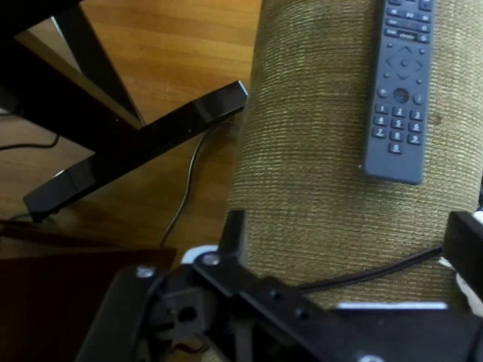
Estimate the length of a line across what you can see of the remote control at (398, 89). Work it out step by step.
True span ≈ 4.3 cm
Edge pixels: (372, 87), (428, 92)
Span in the image = √((428 − 372)² + (92 − 87)²) = 56 px
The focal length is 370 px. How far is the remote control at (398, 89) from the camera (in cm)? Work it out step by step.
Depth = focal length × true span ÷ span in the image = 370 × 4.3 ÷ 56 = 28.4 cm
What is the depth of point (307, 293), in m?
0.286
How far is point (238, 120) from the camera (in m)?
1.075
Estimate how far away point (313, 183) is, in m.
0.303
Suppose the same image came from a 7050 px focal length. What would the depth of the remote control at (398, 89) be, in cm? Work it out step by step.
Depth = focal length × true span ÷ span in the image = 7050 × 4.3 ÷ 56 = 541.3 cm
